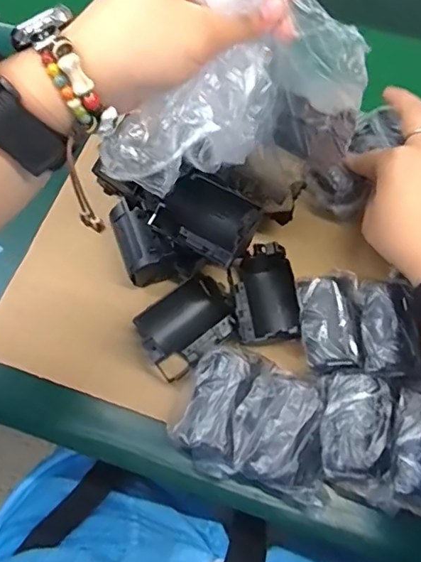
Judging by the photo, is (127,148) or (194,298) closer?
(127,148)

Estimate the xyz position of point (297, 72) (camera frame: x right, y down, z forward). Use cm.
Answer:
(4.9, -11.8, 28.3)

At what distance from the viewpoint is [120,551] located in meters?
0.395

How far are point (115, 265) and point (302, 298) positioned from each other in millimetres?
155

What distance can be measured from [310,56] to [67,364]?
28.3cm

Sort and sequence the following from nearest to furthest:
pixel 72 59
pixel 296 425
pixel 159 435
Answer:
1. pixel 72 59
2. pixel 296 425
3. pixel 159 435

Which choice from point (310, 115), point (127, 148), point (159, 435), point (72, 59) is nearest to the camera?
point (72, 59)

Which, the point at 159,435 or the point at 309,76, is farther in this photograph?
the point at 159,435

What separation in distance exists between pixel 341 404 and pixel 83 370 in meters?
0.194

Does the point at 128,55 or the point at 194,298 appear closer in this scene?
the point at 128,55

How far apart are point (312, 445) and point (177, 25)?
10.59 inches

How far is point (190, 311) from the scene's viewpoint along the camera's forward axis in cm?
40.6

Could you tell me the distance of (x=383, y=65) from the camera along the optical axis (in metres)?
0.612

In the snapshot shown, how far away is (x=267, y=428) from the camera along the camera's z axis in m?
0.345

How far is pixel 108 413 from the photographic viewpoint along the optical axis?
401 mm

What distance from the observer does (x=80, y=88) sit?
239 millimetres

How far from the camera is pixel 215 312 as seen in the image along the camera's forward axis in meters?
0.405

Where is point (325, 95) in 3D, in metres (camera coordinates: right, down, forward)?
(0.067, -0.109, 0.294)

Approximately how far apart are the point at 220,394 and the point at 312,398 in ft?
0.202

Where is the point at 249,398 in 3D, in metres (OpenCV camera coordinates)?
(0.026, 0.078, 0.354)

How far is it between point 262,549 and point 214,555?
4.5 cm

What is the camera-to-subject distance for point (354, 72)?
28.7 centimetres

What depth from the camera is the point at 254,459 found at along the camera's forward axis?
343mm
